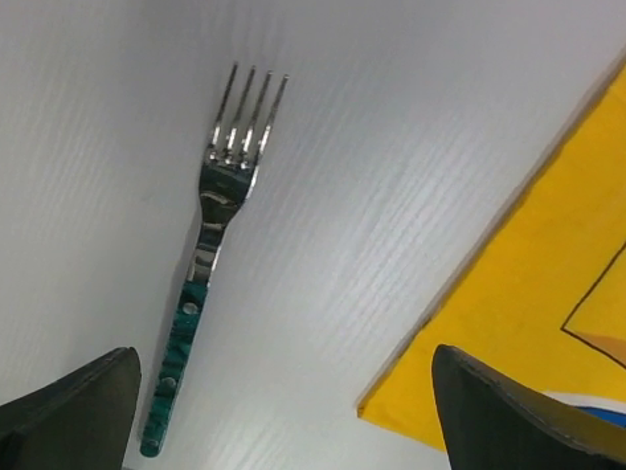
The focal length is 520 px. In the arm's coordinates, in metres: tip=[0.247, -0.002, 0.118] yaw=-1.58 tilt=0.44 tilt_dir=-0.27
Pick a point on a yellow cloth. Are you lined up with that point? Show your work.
Yellow cloth: at (575, 302)
Where the gripper would land: (260, 238)
Error right in the image: about 0.165 m
Error up in the image: about -0.042 m
Image right, in the arm's axes = (cos(yaw), sin(yaw)) = (cos(-1.58), sin(-1.58)) = (-0.009, -1.000)
Image up, in the arm's axes = (-sin(yaw), cos(yaw)) = (1.000, -0.009)
Move = error right * image right + error up * image up = 0.165 * (-0.009, -1.000) + (-0.042) * (1.000, -0.009) = (-0.043, -0.165) m
Target = tip + move = (0.247, -0.002) + (-0.043, -0.165) = (0.204, -0.167) m
Length of the move = sqrt((-0.043)^2 + (-0.165)^2) = 0.171 m
Lined up (within 0.02 m)? 0.171 >= 0.02, so no
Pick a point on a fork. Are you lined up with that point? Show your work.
Fork: at (230, 159)
Where the gripper would land: (260, 238)
Error right in the image: about -0.012 m
Error up in the image: about 0.038 m
Image right, in the arm's axes = (cos(yaw), sin(yaw)) = (cos(-1.58), sin(-1.58)) = (-0.009, -1.000)
Image up, in the arm's axes = (-sin(yaw), cos(yaw)) = (1.000, -0.009)
Move = error right * image right + error up * image up = -0.012 * (-0.009, -1.000) + 0.038 * (1.000, -0.009) = (0.038, 0.012) m
Target = tip + move = (0.247, -0.002) + (0.038, 0.012) = (0.285, 0.010) m
Length of the move = sqrt(0.038^2 + 0.012^2) = 0.040 m
Lined up (within 0.02 m)? 0.040 >= 0.02, so no
